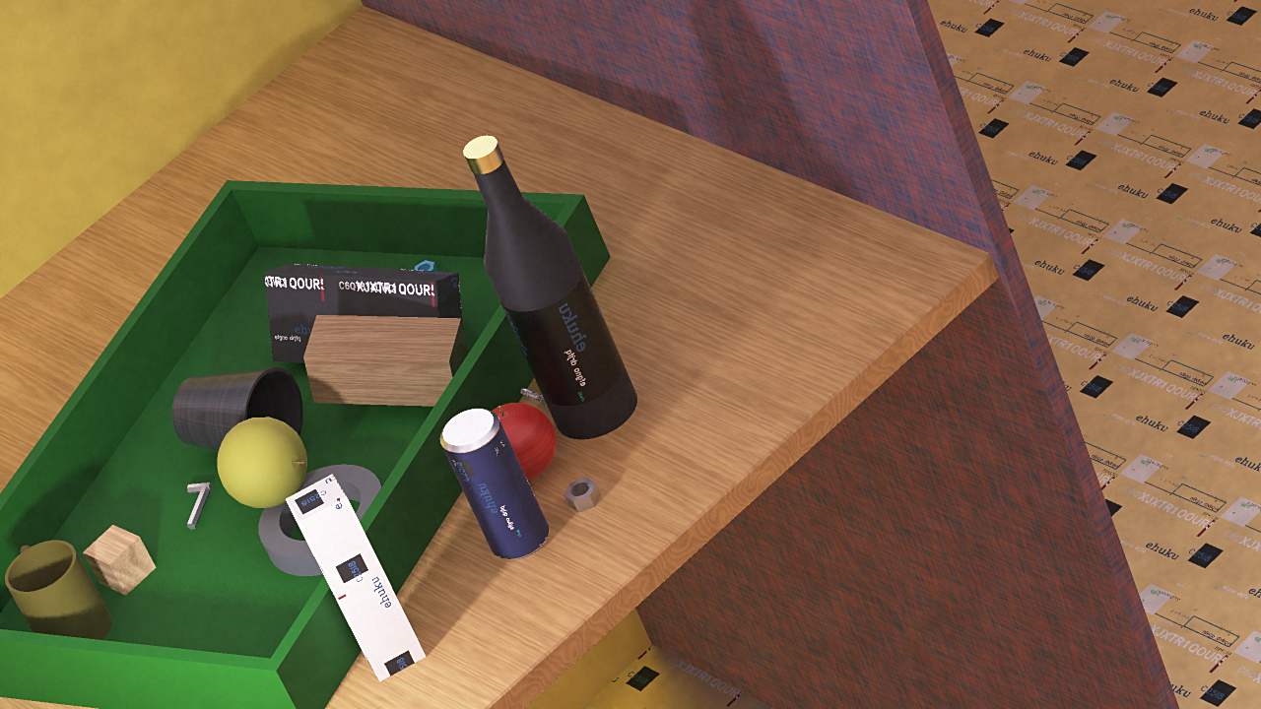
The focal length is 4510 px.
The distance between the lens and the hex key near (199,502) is 4.0 meters.
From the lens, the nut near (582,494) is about 3.9 meters away.
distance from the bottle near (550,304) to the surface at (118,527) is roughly 0.5 meters
